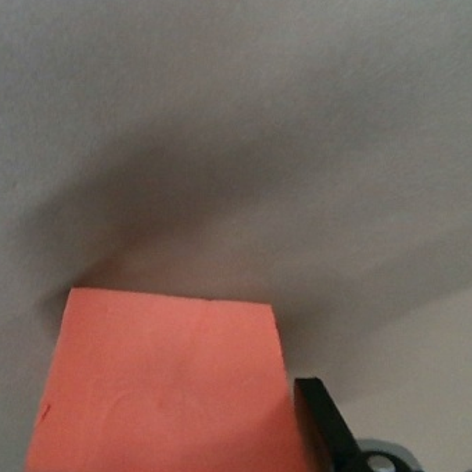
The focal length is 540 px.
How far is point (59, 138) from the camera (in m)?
0.14
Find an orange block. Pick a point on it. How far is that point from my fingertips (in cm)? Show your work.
Where the fingertips would meet: at (141, 387), depth ≈ 16.4 cm
Orange block: at (165, 422), depth ≈ 12.8 cm
Ahead = object depth - fingertip depth = 12.8 - 16.4 = -3.6 cm
Right of the fingertips ≈ 0.8 cm
Down from the fingertips ≈ -0.5 cm
Distance = sqrt(ahead^2 + right^2 + down^2) = sqrt((-3.6)^2 + 0.8^2 + (-0.5)^2) = 3.7 cm
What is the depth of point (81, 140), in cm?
14.0
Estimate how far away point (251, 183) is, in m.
0.15
